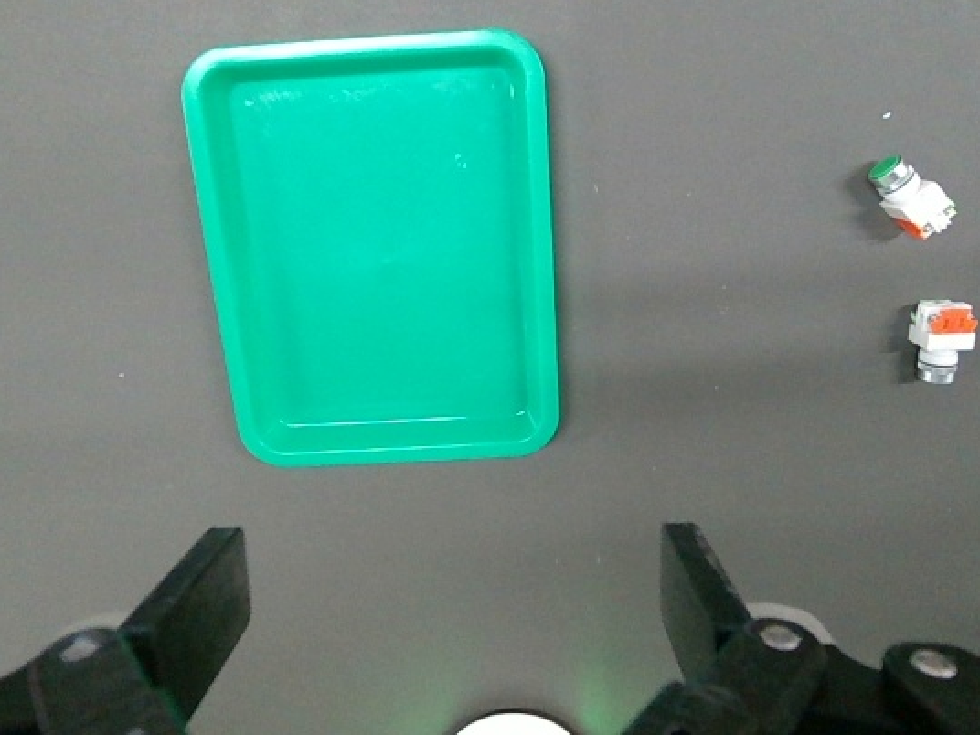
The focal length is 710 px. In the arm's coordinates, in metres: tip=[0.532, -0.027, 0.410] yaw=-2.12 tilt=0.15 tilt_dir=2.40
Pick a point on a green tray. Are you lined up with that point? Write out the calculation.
Green tray: at (372, 172)
Spot straight below the gripper: (502, 262)
Gap right in the picture ≈ -0.100 m
Gap up in the picture ≈ 0.074 m
Picture right, in the arm's axes = (cos(yaw), sin(yaw)) = (cos(-2.12), sin(-2.12)) = (-0.522, -0.853)
Picture up, in the arm's axes = (-sin(yaw), cos(yaw)) = (0.853, -0.522)
Move = gap right × picture right + gap up × picture up = -0.100 × (-0.522, -0.853) + 0.074 × (0.853, -0.522) = (0.115, 0.047) m
Target = tip + move = (0.532, -0.027) + (0.115, 0.047) = (0.647, 0.020) m
Length of the move = √(0.115² + 0.047²) = 0.124 m
Lined up (within 0.02 m)? 0.124 ≥ 0.02, so no
